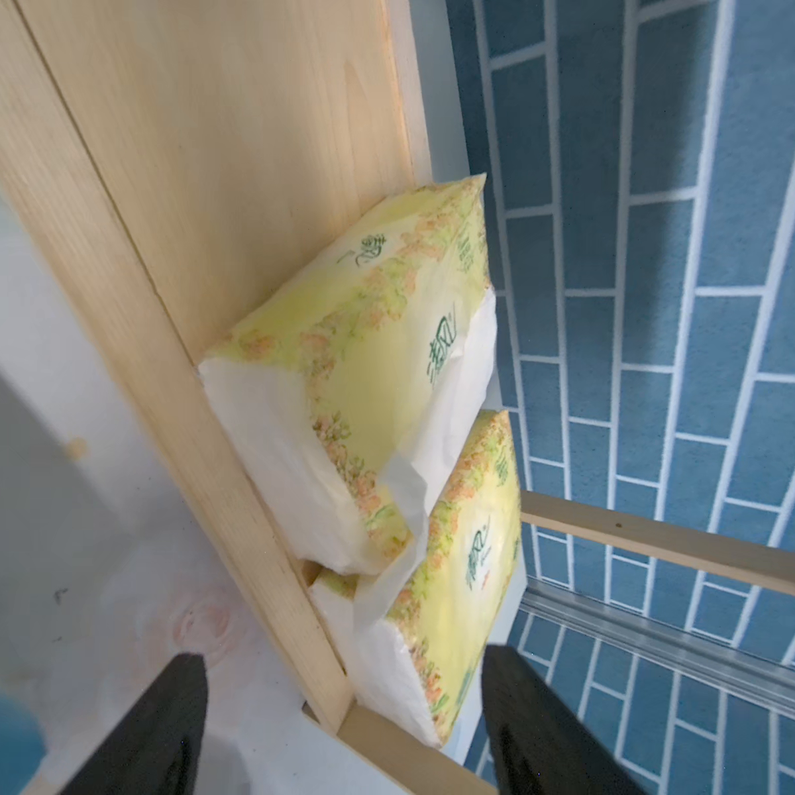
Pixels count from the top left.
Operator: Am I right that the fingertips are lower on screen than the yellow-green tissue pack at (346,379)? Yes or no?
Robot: Yes.
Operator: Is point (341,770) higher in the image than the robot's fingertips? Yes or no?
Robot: No.
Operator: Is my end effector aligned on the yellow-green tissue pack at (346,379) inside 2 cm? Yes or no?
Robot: no
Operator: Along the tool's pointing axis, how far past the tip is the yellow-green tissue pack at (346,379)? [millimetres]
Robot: In the pointing direction, the distance still to close between the jaws and the yellow-green tissue pack at (346,379) is 54 mm.
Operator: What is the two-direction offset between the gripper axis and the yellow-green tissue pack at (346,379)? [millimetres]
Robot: The sideways and vertical offset from the gripper's axis to the yellow-green tissue pack at (346,379) is 3 mm right and 39 mm up.
